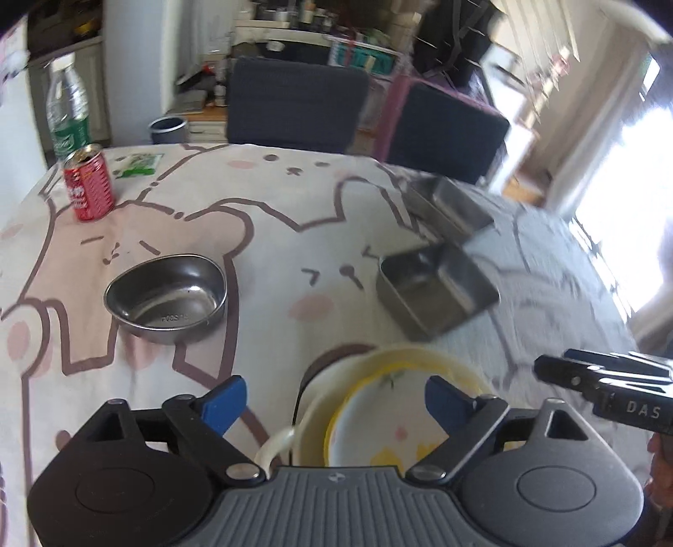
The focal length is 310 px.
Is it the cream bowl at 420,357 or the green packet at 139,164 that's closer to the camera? the cream bowl
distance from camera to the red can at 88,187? ~28.4 centimeters
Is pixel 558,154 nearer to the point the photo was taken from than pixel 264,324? no
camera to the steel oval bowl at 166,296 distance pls ~28.0 centimeters
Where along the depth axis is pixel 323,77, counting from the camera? ~67.5 centimeters
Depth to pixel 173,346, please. ~26.3 centimeters
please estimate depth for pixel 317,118 ~77.7 centimeters
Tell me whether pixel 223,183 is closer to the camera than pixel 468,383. no
